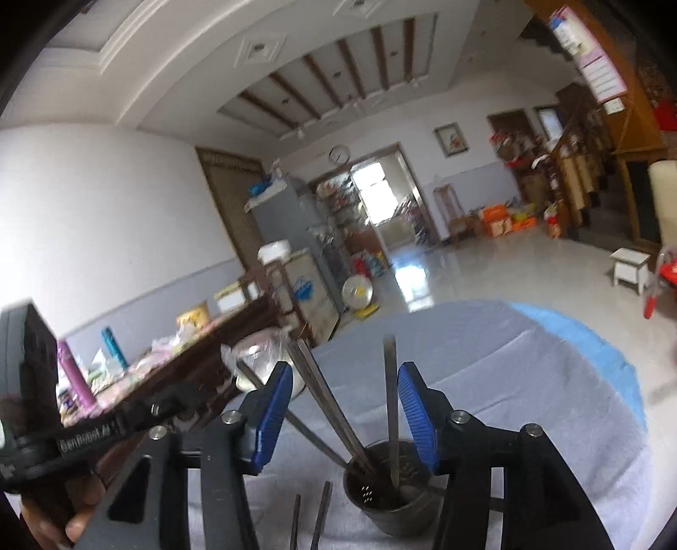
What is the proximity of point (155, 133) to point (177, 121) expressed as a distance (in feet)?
0.829

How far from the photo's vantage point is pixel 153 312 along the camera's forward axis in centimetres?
145.8

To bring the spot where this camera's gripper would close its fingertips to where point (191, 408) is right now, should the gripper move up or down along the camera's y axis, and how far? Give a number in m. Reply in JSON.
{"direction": "down", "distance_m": 0.042}

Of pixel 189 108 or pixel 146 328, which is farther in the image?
pixel 189 108

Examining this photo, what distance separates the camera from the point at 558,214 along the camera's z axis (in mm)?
2095

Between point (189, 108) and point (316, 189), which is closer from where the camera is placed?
point (189, 108)

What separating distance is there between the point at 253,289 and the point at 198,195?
1.340 metres

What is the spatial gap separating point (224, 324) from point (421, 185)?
422.6 centimetres

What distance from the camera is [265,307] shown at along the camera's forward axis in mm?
1030

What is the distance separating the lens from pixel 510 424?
25.7 cm

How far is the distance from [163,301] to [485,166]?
4943 mm

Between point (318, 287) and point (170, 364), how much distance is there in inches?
84.55

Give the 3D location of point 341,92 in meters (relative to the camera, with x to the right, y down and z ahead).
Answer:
(-0.003, -2.886, 2.814)

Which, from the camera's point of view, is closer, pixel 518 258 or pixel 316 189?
pixel 518 258

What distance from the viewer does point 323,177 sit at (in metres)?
4.320

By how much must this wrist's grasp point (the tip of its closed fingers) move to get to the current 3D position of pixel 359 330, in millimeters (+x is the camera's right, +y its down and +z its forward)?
(55, 64, 684)

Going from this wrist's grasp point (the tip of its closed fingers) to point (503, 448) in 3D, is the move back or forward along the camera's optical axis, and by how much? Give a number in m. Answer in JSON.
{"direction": "back", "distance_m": 0.070}

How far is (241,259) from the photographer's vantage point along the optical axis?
8.569 ft

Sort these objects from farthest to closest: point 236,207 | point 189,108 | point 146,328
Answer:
point 236,207
point 189,108
point 146,328

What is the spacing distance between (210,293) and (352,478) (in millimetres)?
2185

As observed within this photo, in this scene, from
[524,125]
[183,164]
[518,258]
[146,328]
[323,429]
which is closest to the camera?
[323,429]

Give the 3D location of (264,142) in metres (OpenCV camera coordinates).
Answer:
(-1.177, -2.384, 3.333)

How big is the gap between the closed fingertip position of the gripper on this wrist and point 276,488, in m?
0.332

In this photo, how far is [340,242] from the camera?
3.994 meters

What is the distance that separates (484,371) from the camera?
1.248 feet

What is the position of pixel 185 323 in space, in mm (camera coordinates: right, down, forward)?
(-586, 93, 849)

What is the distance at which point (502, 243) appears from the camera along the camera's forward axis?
3.019 metres
